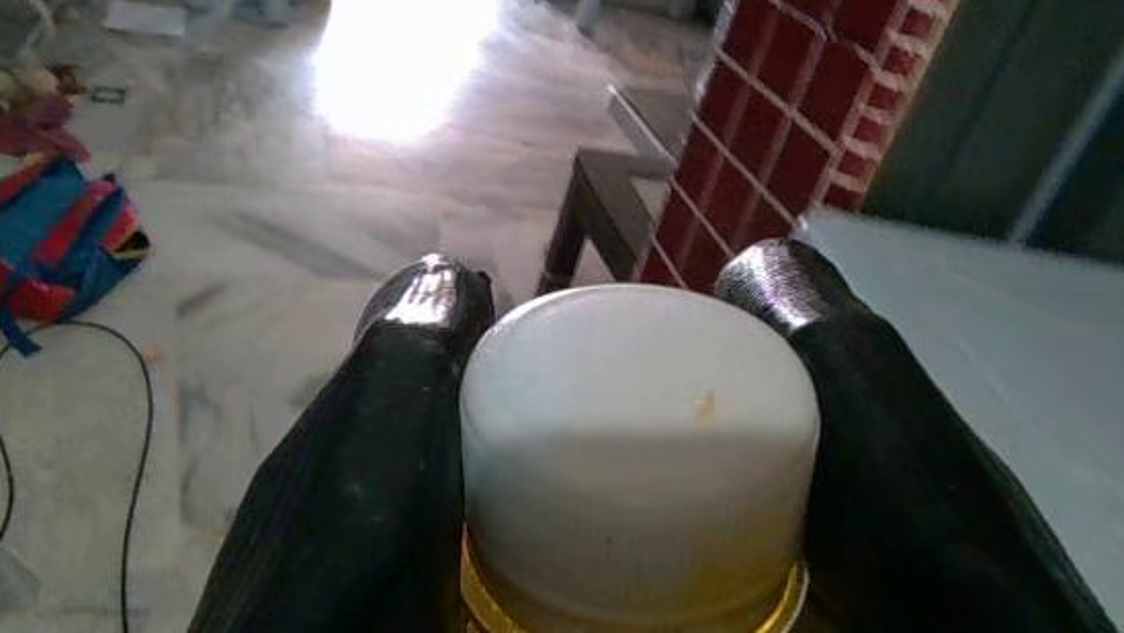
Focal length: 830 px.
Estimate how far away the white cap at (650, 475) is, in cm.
6.3
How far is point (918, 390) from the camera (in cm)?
6.5
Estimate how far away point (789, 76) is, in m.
0.47
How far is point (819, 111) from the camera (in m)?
0.44
